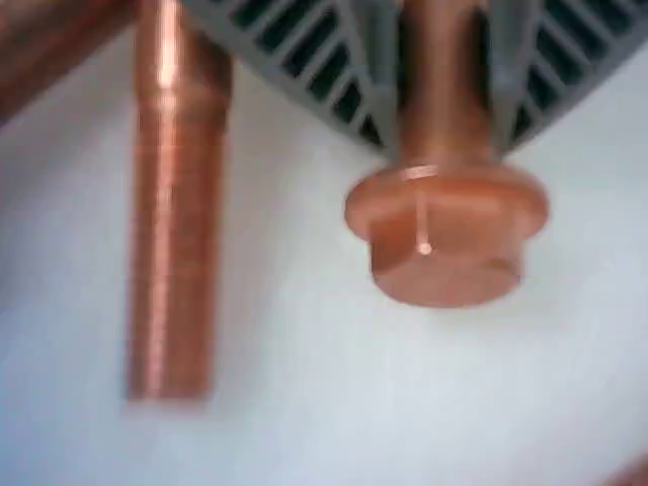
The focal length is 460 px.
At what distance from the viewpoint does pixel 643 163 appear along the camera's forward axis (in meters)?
0.126

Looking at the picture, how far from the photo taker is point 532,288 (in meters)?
0.142

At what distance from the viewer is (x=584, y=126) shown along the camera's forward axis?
0.126 metres

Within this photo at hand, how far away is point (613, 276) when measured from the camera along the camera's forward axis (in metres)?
0.137

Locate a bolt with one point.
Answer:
[447,237]
